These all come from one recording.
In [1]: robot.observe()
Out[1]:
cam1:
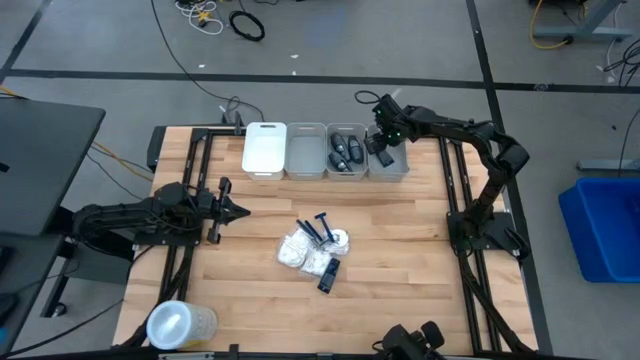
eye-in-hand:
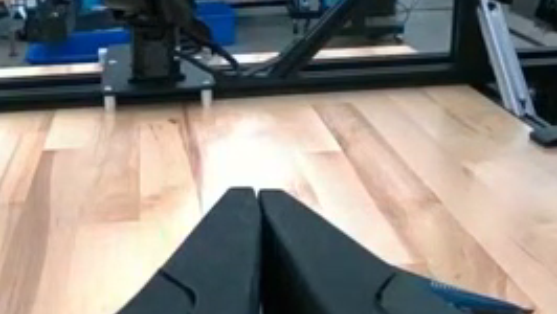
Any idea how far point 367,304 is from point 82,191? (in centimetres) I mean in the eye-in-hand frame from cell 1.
~50.8 centimeters

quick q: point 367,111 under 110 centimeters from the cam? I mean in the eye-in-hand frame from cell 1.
yep

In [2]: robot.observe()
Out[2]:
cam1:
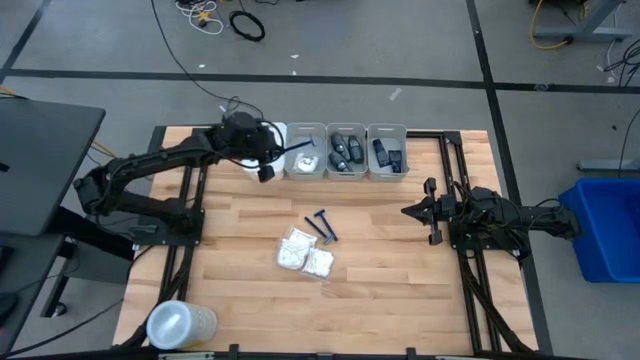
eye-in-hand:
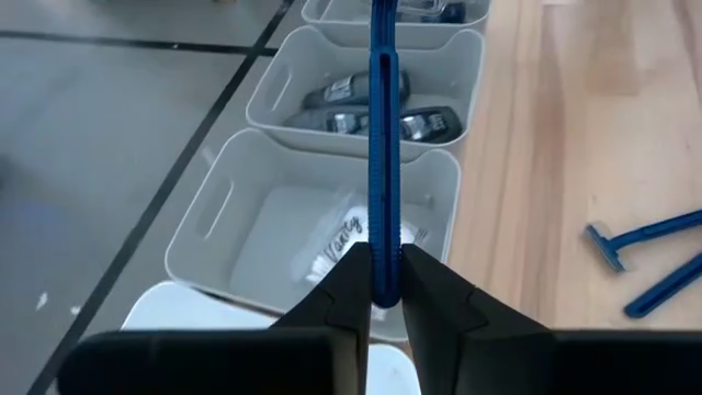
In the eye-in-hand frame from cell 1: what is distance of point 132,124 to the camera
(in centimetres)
~69.1 centimeters

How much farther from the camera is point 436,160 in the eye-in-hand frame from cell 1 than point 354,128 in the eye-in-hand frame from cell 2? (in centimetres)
27.1 centimeters

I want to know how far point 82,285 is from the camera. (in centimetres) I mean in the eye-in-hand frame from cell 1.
~43.0 centimeters

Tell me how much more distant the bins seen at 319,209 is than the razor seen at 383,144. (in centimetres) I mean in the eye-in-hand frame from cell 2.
~22.9 centimeters

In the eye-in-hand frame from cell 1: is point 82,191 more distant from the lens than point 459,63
nope

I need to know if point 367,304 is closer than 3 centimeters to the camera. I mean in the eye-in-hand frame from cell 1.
nope

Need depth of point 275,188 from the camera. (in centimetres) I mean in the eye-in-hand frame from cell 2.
~36.0 centimeters

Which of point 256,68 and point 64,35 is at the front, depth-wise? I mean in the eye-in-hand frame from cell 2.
point 256,68

